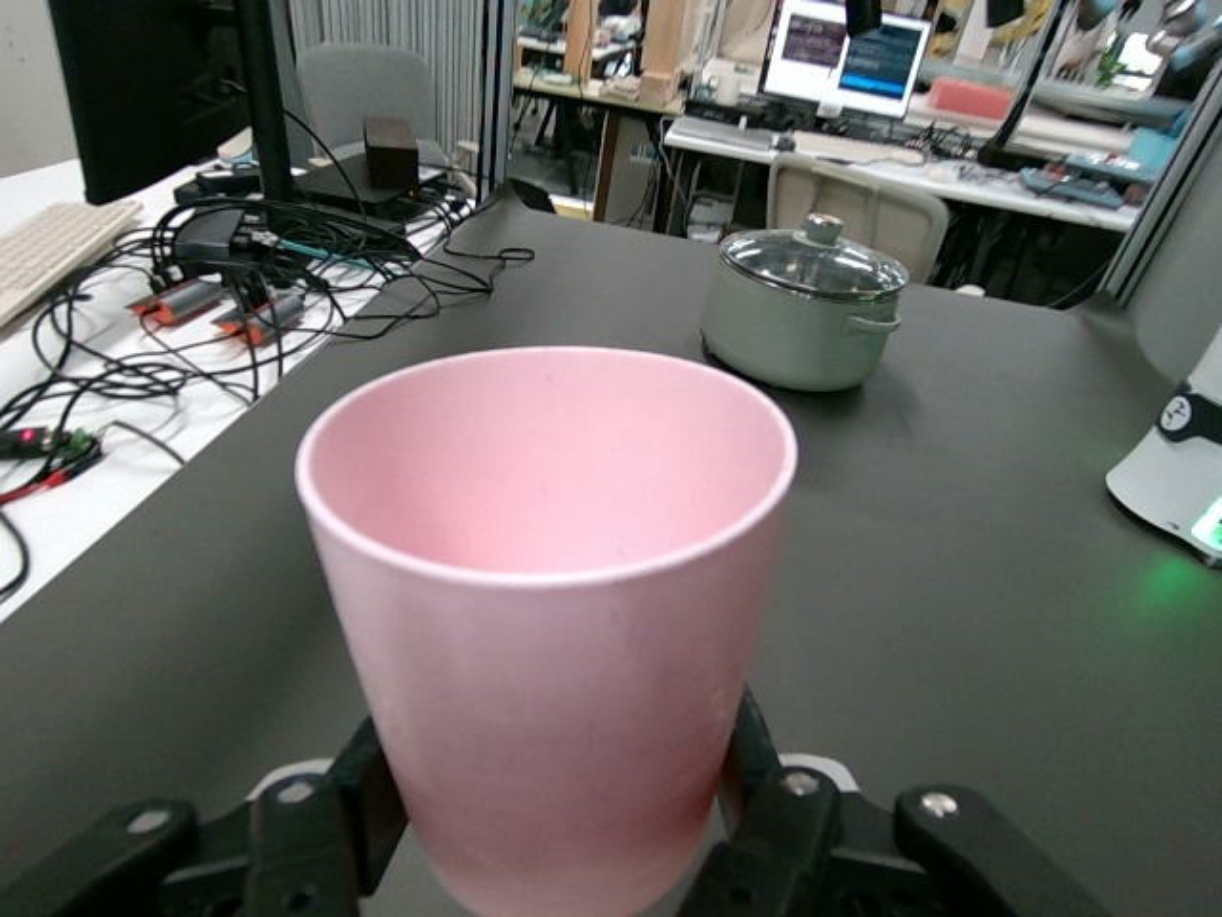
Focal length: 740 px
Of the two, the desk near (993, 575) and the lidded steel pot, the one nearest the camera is the desk.
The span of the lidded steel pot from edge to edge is two hundred thirty-one millimetres.
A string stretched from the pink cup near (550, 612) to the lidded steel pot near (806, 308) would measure eight hundred thirty millimetres.
